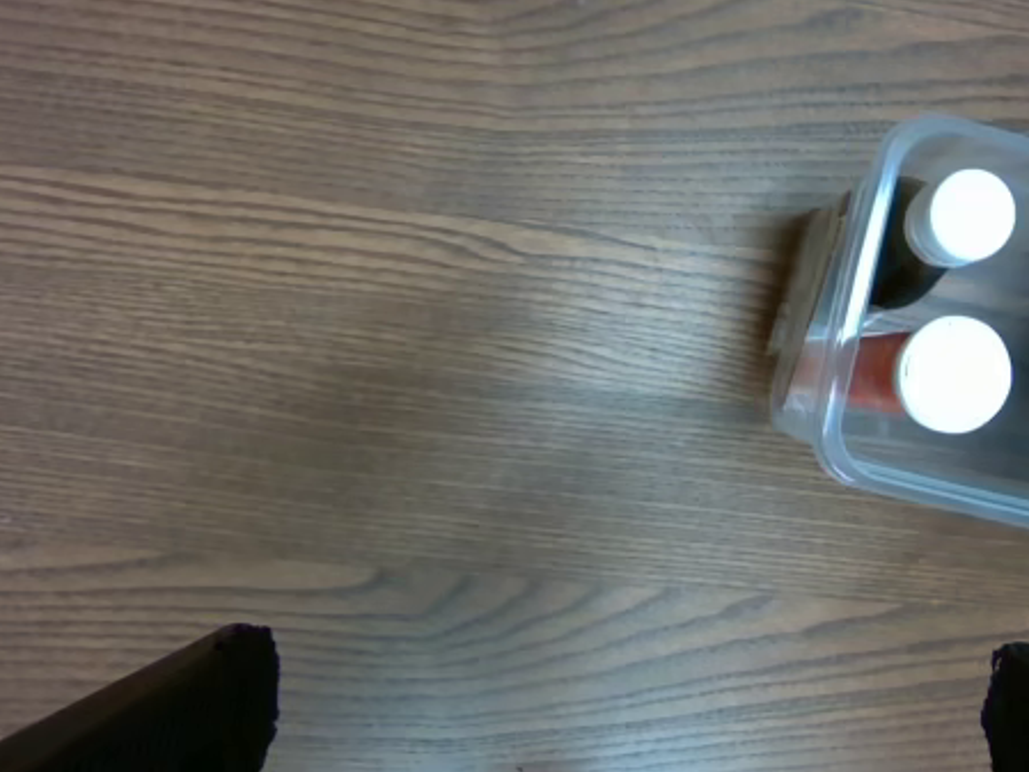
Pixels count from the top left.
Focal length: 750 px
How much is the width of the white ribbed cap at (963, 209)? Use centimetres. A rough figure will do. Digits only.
3
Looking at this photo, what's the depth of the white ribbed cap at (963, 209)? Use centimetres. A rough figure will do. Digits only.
24
